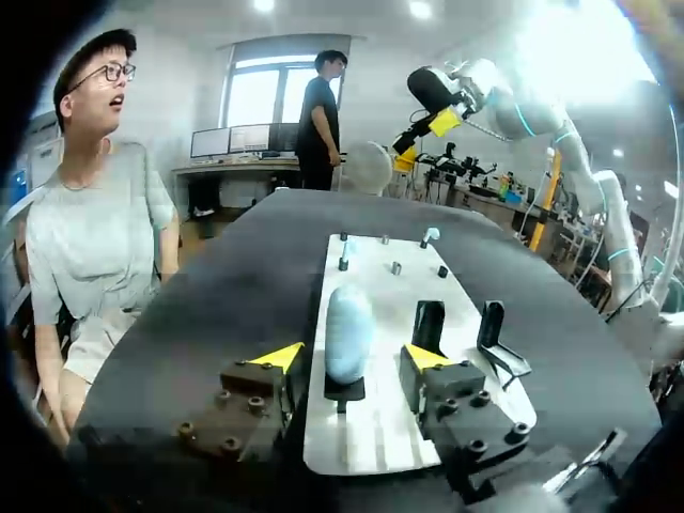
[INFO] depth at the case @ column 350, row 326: 9.8 cm
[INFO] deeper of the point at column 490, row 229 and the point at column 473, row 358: The point at column 490, row 229
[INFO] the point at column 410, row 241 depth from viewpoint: 34.5 cm
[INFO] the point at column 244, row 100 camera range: 209.4 cm
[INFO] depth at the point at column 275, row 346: 15.2 cm
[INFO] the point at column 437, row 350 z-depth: 13.8 cm
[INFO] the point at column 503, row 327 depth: 18.7 cm
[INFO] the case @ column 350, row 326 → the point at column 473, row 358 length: 11.7 cm
